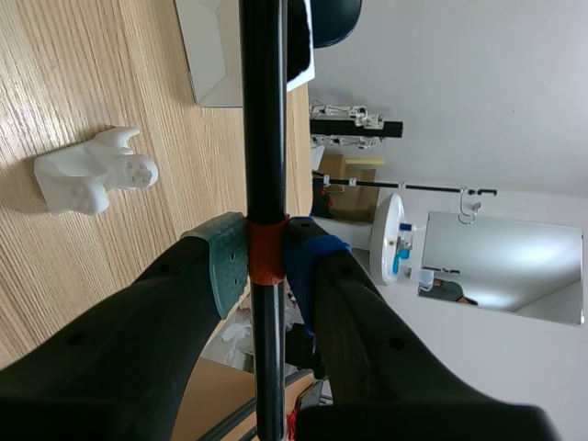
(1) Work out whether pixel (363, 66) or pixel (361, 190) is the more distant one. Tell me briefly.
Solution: Farther: pixel (361, 190)
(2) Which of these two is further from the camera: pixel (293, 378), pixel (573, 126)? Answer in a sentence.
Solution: Pixel (573, 126), it's more distant.
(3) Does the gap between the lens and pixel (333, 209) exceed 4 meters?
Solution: No
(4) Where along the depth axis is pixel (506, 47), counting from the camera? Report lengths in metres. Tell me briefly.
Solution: About 1.41 meters.
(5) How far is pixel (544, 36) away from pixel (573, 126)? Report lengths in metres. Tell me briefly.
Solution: Estimated: 0.59 meters.
